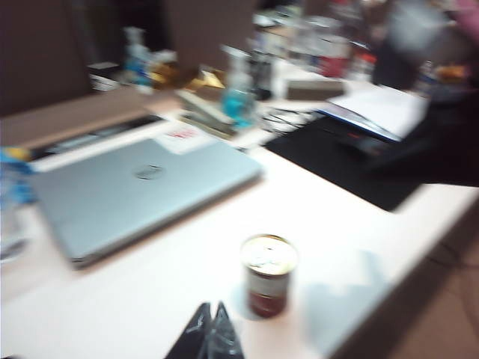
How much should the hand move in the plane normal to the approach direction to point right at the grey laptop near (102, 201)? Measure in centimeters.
20.1 cm to the left / 18.5 cm down
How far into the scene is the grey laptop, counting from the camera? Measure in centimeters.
about 49.1 cm
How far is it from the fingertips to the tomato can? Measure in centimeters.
about 25.8 cm
